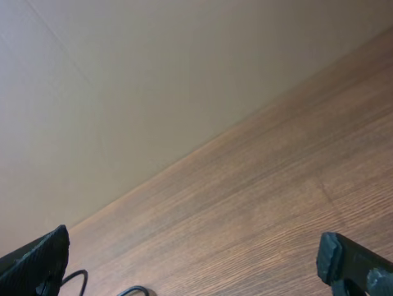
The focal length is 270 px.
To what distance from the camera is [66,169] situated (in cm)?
67.1

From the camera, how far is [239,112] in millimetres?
611

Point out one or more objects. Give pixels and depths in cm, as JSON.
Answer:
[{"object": "pale wall", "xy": [101, 82], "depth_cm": 57.7}]

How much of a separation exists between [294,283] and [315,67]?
0.463 metres

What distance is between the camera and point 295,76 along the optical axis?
0.576 metres

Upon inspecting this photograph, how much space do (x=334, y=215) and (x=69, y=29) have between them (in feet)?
1.852

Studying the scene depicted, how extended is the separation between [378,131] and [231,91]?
1.024 ft

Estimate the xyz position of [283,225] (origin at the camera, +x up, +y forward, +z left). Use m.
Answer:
(-0.093, 0.320, -0.105)

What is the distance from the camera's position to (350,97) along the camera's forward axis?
43.2 centimetres

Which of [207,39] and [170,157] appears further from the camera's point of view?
[170,157]

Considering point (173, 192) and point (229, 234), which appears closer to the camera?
point (229, 234)

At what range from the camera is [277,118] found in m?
0.523

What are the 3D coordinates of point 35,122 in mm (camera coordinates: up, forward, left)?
(58, 616, 375)

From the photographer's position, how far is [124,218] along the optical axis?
59.5cm

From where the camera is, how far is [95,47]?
544mm

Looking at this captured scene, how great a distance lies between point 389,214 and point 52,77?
2.056 feet

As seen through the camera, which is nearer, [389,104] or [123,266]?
[389,104]

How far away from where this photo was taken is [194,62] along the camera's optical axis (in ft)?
1.841
